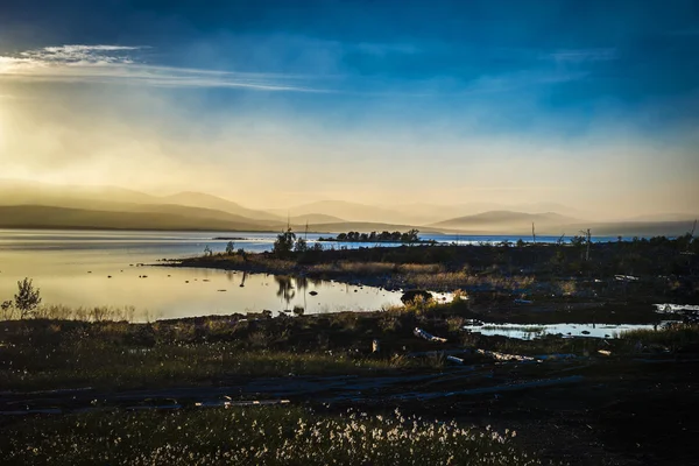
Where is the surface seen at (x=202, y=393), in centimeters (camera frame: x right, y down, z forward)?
(-403, 438, 1519)

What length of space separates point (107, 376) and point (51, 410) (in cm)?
335

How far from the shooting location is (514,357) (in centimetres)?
2103

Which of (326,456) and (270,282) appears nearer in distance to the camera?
(326,456)

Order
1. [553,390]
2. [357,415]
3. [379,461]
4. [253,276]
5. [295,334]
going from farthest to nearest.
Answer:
[253,276], [295,334], [553,390], [357,415], [379,461]

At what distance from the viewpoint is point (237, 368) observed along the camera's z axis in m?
18.3

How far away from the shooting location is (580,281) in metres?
57.7

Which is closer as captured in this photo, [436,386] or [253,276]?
[436,386]

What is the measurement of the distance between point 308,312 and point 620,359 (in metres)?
24.6

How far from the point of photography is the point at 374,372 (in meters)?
18.3

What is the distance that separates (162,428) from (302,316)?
24.9 metres

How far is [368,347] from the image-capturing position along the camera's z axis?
2475 centimetres

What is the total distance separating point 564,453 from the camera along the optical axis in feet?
36.7

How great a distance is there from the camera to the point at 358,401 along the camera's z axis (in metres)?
15.1

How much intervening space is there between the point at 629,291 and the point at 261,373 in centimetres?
4191

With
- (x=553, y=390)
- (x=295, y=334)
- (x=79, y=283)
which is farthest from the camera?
(x=79, y=283)

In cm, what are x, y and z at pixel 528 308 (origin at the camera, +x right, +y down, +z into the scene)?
(1287, 541, 4003)

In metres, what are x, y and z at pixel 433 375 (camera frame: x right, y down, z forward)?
(2.68, 4.53, 17.64)

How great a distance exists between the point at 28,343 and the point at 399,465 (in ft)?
63.3

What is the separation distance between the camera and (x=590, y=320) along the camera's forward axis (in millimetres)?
34062

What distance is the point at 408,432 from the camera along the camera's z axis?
37.1ft

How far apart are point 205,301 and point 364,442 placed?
136 feet

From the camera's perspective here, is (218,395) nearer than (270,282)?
Yes
